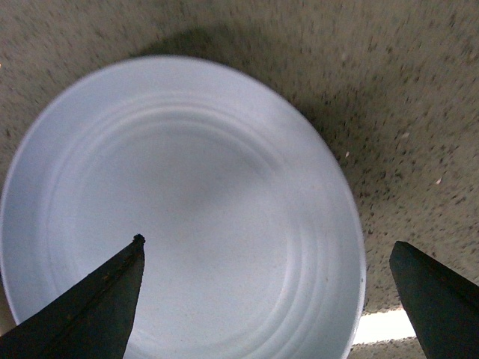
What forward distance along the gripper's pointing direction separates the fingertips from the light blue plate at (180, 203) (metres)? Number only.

0.074

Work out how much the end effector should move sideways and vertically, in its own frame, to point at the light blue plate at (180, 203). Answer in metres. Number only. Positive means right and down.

-0.044, 0.031

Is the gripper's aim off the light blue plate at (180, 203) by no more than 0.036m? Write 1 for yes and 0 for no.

0

